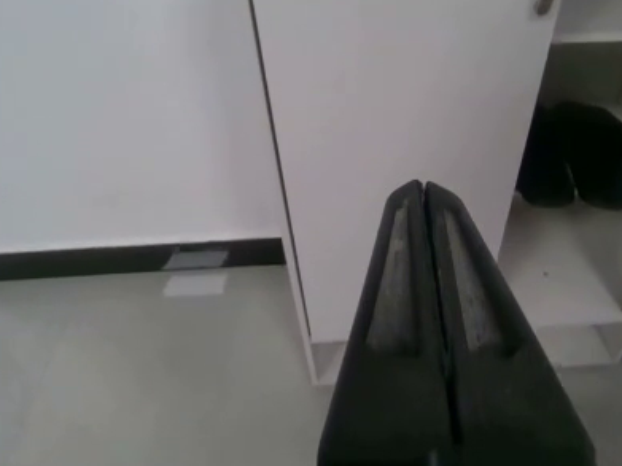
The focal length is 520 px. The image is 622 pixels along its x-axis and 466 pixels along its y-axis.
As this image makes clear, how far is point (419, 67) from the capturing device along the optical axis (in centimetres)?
41.8

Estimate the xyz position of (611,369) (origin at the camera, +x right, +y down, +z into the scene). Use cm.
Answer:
(49.7, 22.7, 81.2)

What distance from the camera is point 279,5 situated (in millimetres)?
381

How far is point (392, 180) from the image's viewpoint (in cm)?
50.8

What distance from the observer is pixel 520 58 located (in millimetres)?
412

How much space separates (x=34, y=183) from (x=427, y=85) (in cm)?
69.9

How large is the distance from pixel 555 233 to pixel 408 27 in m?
0.570

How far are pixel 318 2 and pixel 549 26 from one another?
0.600 ft

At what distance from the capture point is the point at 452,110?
449 mm

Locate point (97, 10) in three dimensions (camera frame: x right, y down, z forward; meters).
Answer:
(-0.258, -0.275, 0.676)

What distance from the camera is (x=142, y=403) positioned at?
86.2cm

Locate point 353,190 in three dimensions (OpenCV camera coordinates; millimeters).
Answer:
(44, -43, 517)

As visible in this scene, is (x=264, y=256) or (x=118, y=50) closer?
(x=118, y=50)

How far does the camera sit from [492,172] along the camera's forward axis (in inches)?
19.86

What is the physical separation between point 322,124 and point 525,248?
1.650ft

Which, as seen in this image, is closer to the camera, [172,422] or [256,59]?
[256,59]

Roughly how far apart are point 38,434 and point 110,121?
0.478 meters

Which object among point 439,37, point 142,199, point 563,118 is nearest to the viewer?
point 439,37

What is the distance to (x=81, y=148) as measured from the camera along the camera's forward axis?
83.4cm

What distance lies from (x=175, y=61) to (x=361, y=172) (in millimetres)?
360

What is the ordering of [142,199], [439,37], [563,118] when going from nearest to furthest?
[439,37] < [563,118] < [142,199]

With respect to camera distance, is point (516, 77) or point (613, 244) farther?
point (613, 244)

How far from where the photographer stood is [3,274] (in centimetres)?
104.1
